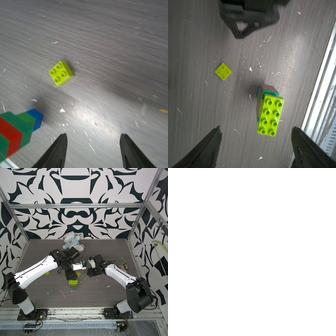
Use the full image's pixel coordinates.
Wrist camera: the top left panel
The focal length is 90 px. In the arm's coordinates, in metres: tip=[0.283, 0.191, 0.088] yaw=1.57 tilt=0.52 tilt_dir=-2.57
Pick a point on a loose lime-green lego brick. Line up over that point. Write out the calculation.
Loose lime-green lego brick: pixel (61, 73)
Where the gripper would land: (109, 113)
Error right in the image ≈ -0.084 m
Error up in the image ≈ 0.068 m
Image right, in the arm's axes = (cos(yaw), sin(yaw)) = (cos(1.57), sin(1.57)) = (0.001, 1.000)
Image up, in the arm's axes = (-sin(yaw), cos(yaw)) = (-1.000, 0.001)
Move = error right × image right + error up × image up = -0.084 × (0.001, 1.000) + 0.068 × (-1.000, 0.001) = (-0.068, -0.084) m
Goal = tip + move = (0.283, 0.191) + (-0.068, -0.084) = (0.215, 0.107) m
Length of the move = √((-0.068)² + (-0.084)²) = 0.108 m
Lined up already (within 0.02 m)? 0.108 ≥ 0.02, so no
